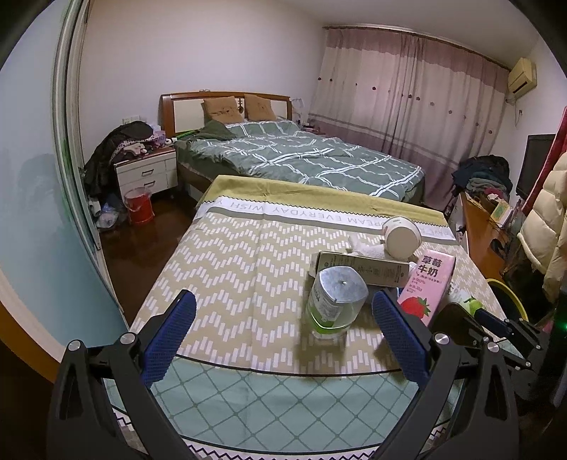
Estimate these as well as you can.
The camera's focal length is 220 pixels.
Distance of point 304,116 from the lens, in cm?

It's roughly 328.5 cm from the lens.

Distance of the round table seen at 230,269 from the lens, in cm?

It's roughly 29.2 cm from the lens.

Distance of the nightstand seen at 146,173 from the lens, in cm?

It's roughly 157.4 cm from the lens.

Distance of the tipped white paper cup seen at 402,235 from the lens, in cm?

It's roughly 30.7 cm from the lens.

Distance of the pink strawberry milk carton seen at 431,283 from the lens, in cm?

It's roughly 20.6 cm from the lens.

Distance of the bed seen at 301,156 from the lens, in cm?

It's roughly 144.5 cm from the lens.

